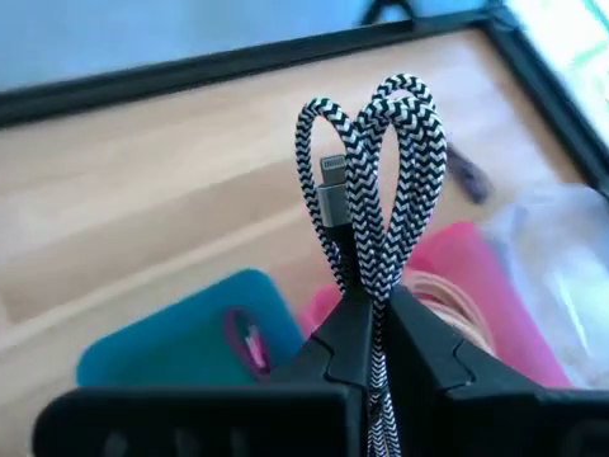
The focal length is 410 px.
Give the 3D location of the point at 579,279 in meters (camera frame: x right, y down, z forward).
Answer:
(0.338, 0.063, 0.478)

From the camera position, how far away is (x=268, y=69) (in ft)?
1.438

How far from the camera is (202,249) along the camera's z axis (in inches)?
13.69

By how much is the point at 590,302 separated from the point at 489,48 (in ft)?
1.272

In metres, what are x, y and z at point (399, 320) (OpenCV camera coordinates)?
(0.019, 0.019, 0.081)

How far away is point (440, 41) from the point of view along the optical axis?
56.1cm

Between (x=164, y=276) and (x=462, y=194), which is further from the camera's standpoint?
(x=462, y=194)

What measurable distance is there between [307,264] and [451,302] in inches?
5.77

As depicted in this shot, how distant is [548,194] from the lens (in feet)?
1.702

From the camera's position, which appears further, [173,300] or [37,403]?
[173,300]

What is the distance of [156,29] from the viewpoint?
407 millimetres

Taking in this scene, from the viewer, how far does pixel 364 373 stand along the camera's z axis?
63 mm

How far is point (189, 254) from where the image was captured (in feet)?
1.127

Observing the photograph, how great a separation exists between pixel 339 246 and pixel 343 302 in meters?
0.019

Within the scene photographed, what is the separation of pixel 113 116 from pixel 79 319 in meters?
0.173

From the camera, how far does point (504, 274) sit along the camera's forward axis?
365 mm
